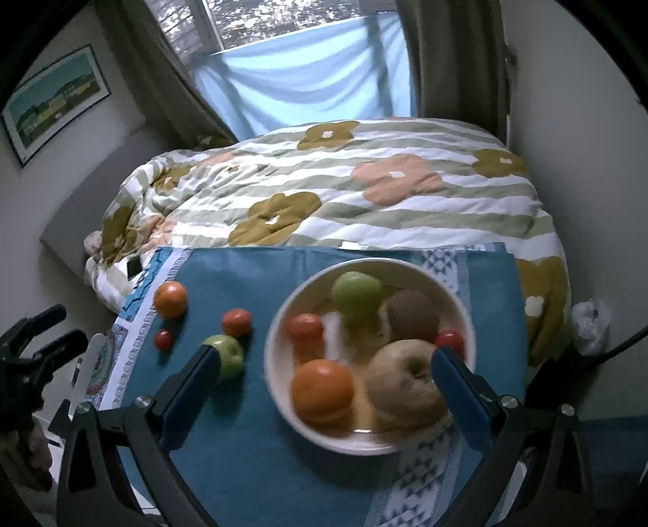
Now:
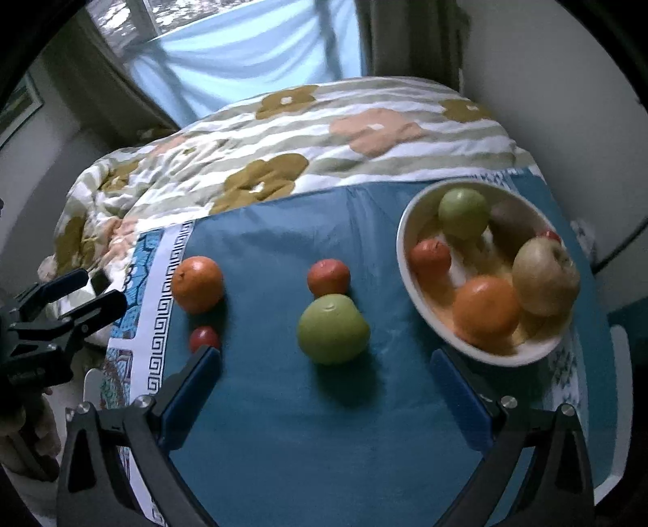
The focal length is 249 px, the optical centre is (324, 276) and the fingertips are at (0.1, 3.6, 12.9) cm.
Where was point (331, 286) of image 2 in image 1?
[229, 329]
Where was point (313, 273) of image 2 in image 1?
[224, 316]
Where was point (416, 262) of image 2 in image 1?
[289, 331]
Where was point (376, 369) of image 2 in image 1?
[241, 396]
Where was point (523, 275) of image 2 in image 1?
[367, 374]
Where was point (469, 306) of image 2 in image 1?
[298, 380]
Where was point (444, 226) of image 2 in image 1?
[335, 305]
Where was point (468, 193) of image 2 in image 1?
[361, 279]
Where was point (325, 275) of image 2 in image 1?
[229, 320]
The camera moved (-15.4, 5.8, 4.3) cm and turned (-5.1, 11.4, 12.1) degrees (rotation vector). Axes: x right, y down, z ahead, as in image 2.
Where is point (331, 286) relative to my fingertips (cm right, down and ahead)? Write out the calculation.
Same point in image 1: (229, 329)
Lens distortion: small
With the camera's turn undone = (229, 329) rotated by (5.1, -11.4, -12.1) degrees = (182, 336)
Shift in x = 182 - 331 = -149 px
Pixels from centre = 182 - 324 = -142 px
Depth = (focal length * move right - pixels from centre * move ahead) / shift = (249 * (-15.4) - (-142) * 4.3) / (-149) = (-3834.6 - (-610.6)) / (-149) = -3224 / (-149) = 21.6 cm
Right of the camera = (x - centre x) * depth / focal length = (331 - 324) * 21.6 / 249 = 0.6 cm
Down from the camera = (y - centre y) * depth / focal length = (286 - 276) * 21.6 / 249 = 0.9 cm
From the fingertips = (right, down, depth) - fingertips = (0.6, 0.9, 21.6) - (0.1, 3.6, 12.9) = (0.5, -2.7, 8.7) cm
Between the fingers? no
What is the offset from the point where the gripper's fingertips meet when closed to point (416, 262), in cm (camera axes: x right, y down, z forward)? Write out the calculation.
Same point in image 1: (289, 331)
Lens distortion: small
With the camera's turn undone = (289, 331) rotated by (5.1, -11.4, -12.1) degrees = (248, 322)
Shift in x = 248 - 416 = -168 px
Pixels from centre = 248 - 324 = -76 px
Depth = (focal length * move right - pixels from centre * move ahead) / shift = (249 * (-15.4) - (-76) * 4.3) / (-168) = (-3834.6 - (-326.8)) / (-168) = -3507.8 / (-168) = 20.9 cm
Right of the camera: about 8.1 cm
Down from the camera: about -1.3 cm
From the fingertips = (right, down, depth) - fingertips = (8.1, -1.3, 20.9) - (0.1, 3.6, 12.9) = (8.0, -4.9, 8.0) cm
Between the fingers? no
